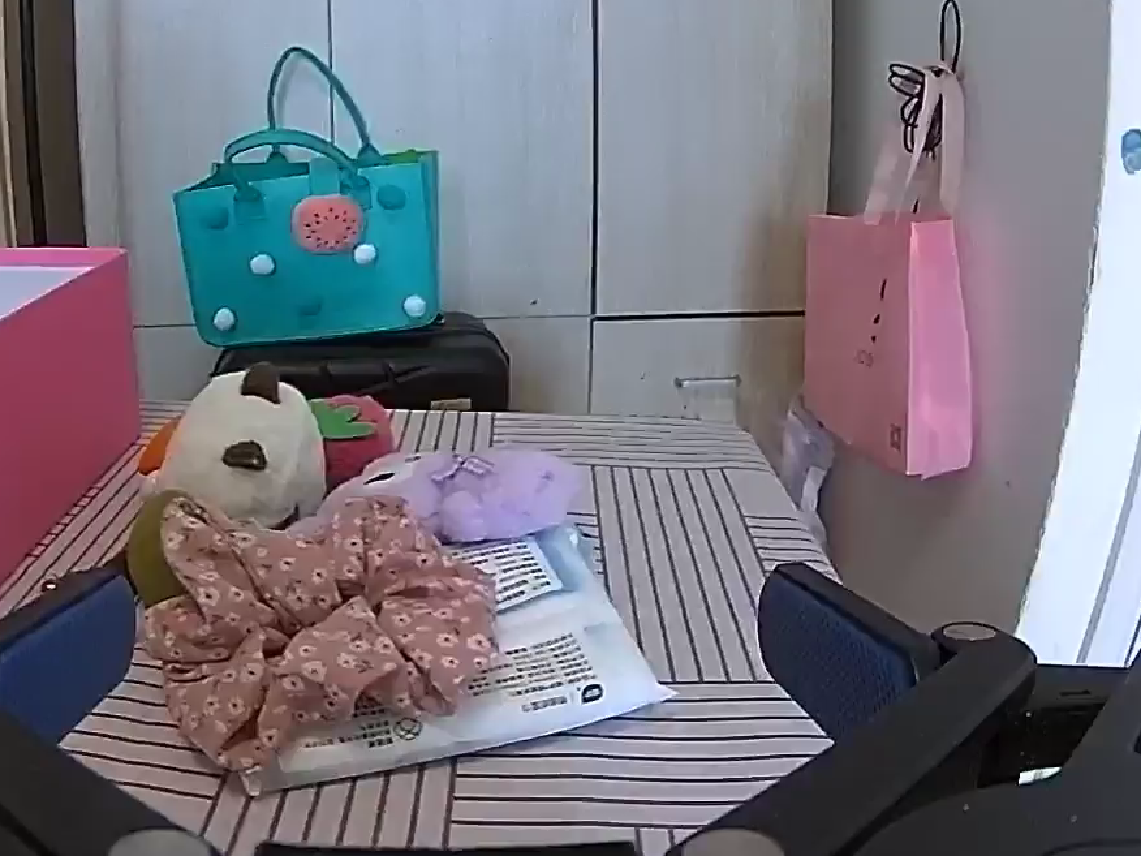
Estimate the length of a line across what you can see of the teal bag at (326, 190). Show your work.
True size ≈ 31.1 cm
Endpoints: (174, 207), (437, 178)
Size in the image = √((437 - 174)² + (207 - 178)²) = 265 px
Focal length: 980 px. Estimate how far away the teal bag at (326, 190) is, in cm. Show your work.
Depth = focal length · true size / size in the image = 980 · 31.1 / 265 = 115.0 cm
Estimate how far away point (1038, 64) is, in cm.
75.3
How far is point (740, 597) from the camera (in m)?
0.388
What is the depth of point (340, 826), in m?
0.263
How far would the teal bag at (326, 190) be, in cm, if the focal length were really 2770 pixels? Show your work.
Depth = focal length · true size / size in the image = 2770 · 31.1 / 265 = 325.1 cm
